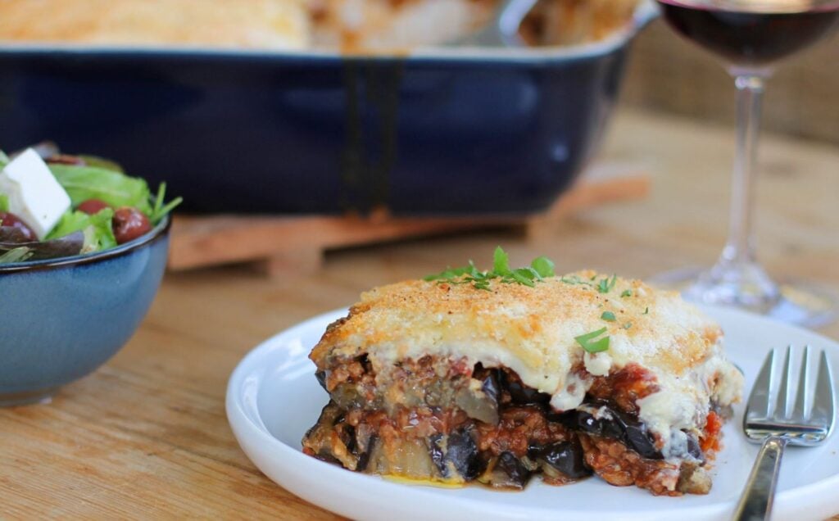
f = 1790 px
Q: Depth estimate for the moussaka slice, please.
[A] 10.9 centimetres
[B] 94.2 centimetres
[C] 22.4 centimetres
[D] 46.0 centimetres
A: [D] 46.0 centimetres
Q: depth from camera for the surface at (x=315, y=125)
[A] 115.6 centimetres
[B] 67.5 centimetres
A: [B] 67.5 centimetres
Q: dist the surface at (x=115, y=400) to the moussaka slice at (x=524, y=380)?
[A] 15.6 centimetres
[B] 9.3 centimetres
[C] 26.4 centimetres
A: [A] 15.6 centimetres
Q: Report the depth value at the surface at (x=514, y=115).
[A] 11.2 centimetres
[B] 20.4 centimetres
[C] 37.3 centimetres
[D] 68.1 centimetres
A: [D] 68.1 centimetres
